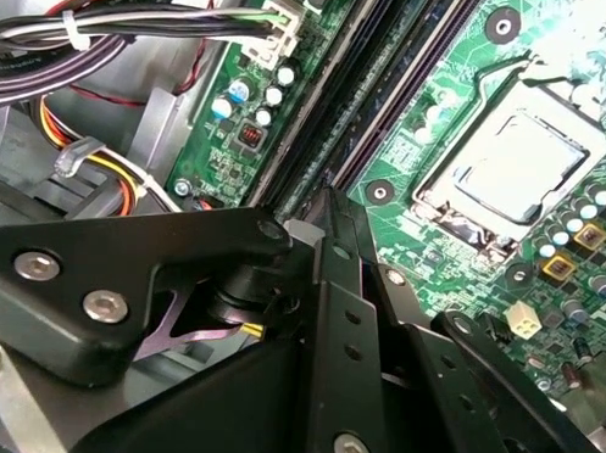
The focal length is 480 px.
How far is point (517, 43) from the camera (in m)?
0.168
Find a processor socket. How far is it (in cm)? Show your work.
Location: (528, 147)
Opposite edges: (448, 231), (566, 103)
Size in the image = sqrt((566 - 448)^2 + (231 - 103)^2) = 174 px
Real size: about 6.5 cm
Depth = focal length * real size / size in the image = 480 * 6.5 / 174 = 17.9 cm
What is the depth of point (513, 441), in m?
0.097
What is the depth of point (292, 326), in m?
0.100
